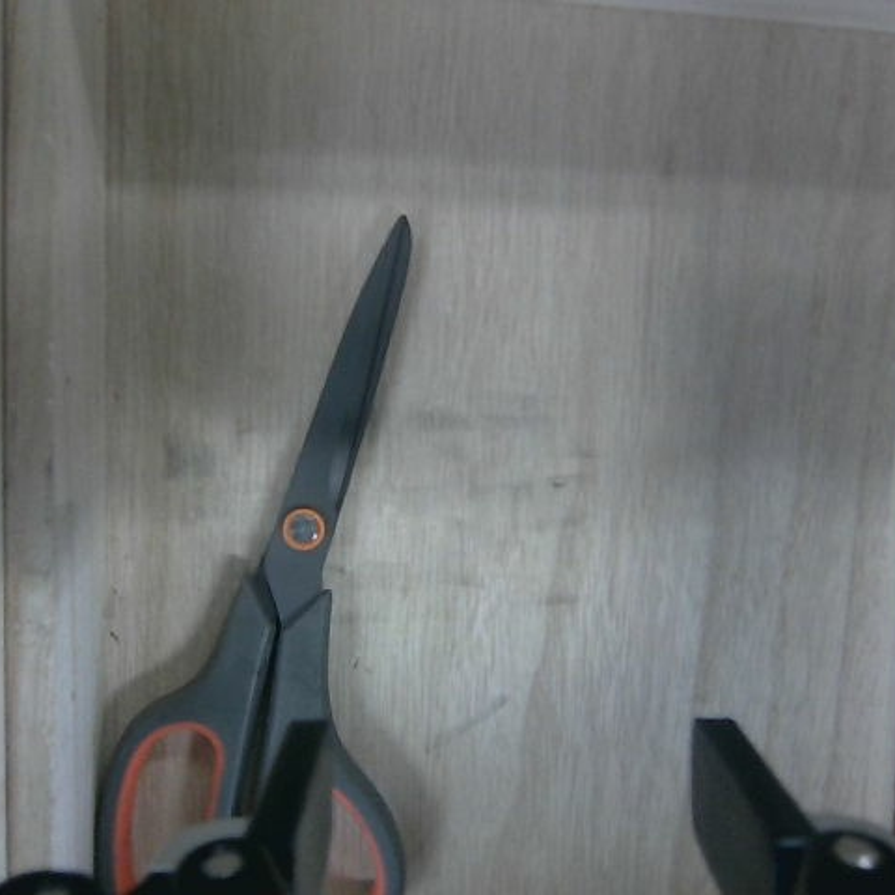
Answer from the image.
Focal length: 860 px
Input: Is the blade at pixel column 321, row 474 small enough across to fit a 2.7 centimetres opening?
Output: Yep
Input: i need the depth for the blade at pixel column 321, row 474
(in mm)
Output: 215 millimetres
